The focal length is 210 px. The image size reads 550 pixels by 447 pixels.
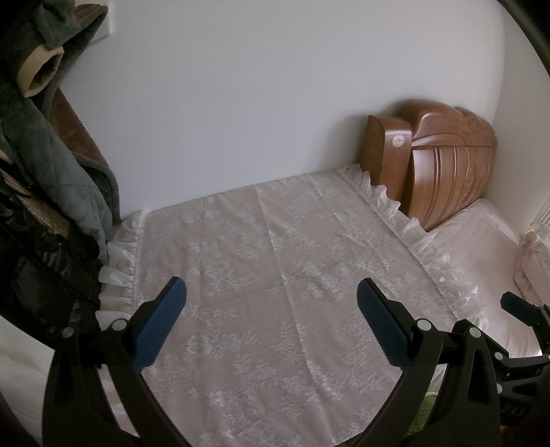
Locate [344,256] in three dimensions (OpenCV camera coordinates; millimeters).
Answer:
(145, 63, 395)

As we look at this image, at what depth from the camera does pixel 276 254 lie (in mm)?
406

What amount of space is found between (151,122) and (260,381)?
0.522 meters

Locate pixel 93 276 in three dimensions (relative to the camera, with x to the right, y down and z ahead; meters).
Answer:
(-0.367, 0.108, 0.315)

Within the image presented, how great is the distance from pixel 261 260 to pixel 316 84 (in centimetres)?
42.7

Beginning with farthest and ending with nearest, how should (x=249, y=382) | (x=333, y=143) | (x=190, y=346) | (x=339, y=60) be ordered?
(x=333, y=143)
(x=339, y=60)
(x=190, y=346)
(x=249, y=382)

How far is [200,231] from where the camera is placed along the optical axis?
17.77 inches

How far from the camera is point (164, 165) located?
441mm

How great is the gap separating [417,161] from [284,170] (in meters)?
0.432

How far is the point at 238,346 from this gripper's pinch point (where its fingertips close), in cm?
22.0

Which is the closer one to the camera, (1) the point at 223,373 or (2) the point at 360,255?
(1) the point at 223,373

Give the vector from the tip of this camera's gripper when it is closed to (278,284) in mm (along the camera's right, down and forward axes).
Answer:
(14, 70, 230)

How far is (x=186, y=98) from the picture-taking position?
0.363 meters

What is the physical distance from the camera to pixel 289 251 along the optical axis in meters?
0.411

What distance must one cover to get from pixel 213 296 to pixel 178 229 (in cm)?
19.6

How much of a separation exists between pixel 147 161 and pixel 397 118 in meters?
0.684

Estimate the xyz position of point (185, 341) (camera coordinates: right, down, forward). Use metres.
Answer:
(-0.138, 0.189, 0.284)

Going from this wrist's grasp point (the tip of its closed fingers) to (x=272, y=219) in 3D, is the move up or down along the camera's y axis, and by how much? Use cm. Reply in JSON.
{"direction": "up", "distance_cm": 4.6}

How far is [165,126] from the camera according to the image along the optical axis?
38.5 centimetres

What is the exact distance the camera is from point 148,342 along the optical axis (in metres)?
0.065

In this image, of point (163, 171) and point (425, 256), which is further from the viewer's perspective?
point (163, 171)

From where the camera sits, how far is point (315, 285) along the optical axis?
1.165 ft

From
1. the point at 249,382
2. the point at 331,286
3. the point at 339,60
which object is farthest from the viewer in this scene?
the point at 339,60

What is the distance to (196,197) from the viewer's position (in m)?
0.528

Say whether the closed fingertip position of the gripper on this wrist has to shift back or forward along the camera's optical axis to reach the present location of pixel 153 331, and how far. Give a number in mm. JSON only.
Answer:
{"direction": "back", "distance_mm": 60}

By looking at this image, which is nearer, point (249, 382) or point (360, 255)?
point (249, 382)

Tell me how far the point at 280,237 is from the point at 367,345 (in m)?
0.270
